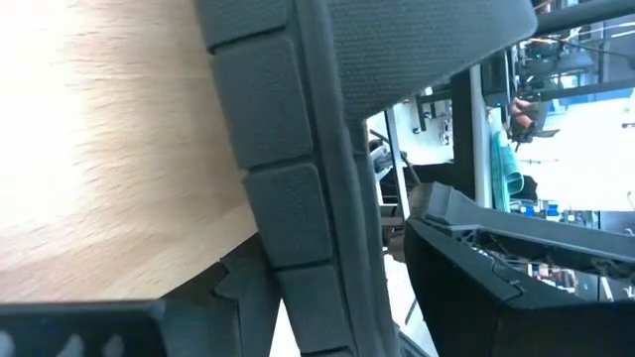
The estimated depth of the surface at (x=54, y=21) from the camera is 7.3 centimetres.
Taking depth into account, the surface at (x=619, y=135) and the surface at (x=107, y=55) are 399.6 centimetres apart.
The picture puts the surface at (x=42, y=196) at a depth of 7.0 centimetres.
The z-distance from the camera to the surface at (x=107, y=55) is 8.2 centimetres.
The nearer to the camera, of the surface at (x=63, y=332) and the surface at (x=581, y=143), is the surface at (x=63, y=332).
